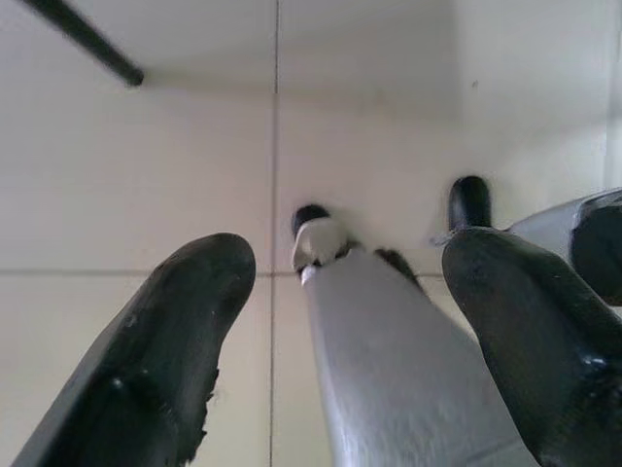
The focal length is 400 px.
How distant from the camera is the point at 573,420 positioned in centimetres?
6.2

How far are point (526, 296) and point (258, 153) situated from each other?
1.910ft

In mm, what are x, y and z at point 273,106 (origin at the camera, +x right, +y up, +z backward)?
(-64, 199, -619)

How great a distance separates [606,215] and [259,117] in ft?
1.560

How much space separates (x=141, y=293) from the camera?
0.230ft

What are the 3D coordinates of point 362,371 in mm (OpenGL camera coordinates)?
(18, -51, -144)

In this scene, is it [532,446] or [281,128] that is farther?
[281,128]

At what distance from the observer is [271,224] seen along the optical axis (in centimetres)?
62.2

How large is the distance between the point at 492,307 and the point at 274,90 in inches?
23.43

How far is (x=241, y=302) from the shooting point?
9.6 centimetres

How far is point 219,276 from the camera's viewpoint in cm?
8.2

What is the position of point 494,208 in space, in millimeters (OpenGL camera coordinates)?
(301, 41, -655)

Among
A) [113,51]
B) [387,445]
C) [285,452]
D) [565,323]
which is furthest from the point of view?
[285,452]

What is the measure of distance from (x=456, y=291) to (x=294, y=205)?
53.4cm

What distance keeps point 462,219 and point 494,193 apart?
70 mm

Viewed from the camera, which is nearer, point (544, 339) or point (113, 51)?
point (544, 339)

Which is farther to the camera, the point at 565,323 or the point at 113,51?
the point at 113,51

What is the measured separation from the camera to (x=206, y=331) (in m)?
0.074

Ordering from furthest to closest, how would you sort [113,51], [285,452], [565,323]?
[285,452]
[113,51]
[565,323]

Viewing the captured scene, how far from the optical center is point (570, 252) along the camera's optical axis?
0.319 metres

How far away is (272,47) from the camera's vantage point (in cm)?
61.2

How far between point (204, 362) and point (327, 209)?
0.559 meters

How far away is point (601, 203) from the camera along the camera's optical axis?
0.305 m
